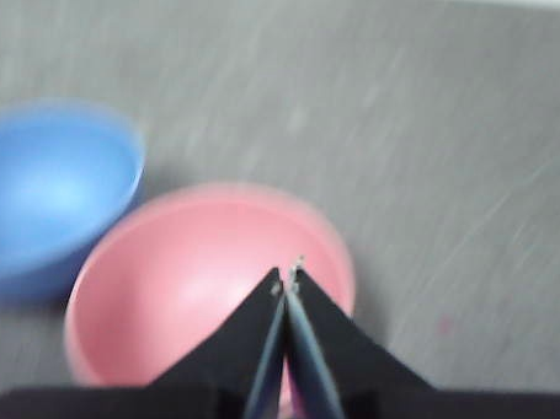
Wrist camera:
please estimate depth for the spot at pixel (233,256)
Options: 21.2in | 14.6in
14.6in
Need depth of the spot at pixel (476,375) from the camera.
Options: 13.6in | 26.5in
13.6in
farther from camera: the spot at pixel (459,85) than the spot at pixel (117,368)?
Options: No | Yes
Yes
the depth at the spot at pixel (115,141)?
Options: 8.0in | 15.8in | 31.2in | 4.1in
15.8in
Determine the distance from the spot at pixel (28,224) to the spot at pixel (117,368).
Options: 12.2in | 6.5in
6.5in
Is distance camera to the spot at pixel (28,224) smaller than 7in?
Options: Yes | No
No
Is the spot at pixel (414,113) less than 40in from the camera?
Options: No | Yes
Yes
